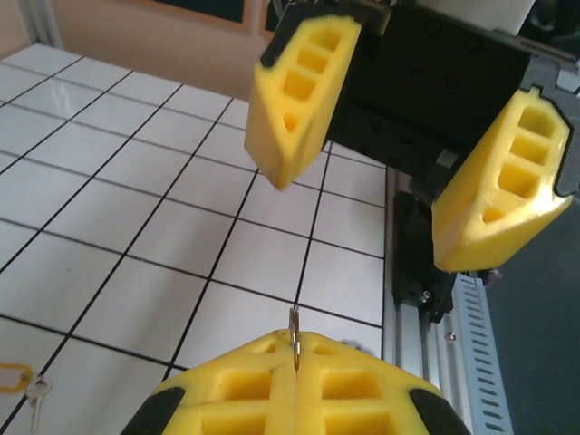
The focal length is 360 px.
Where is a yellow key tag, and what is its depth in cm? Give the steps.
Position in the image: (14, 375)
Edges: (16, 364), (16, 391)
Span in the image = 391 − 364 = 27 px
Actual span ≈ 2.2 cm
Distance from the camera = focal length × actual span / span in the image = 360 × 2.2 / 27 = 29.3 cm
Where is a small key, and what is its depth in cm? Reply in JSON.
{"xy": [39, 387], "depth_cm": 29.7}
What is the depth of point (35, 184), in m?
0.446
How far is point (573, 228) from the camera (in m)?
0.582
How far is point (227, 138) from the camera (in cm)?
58.5
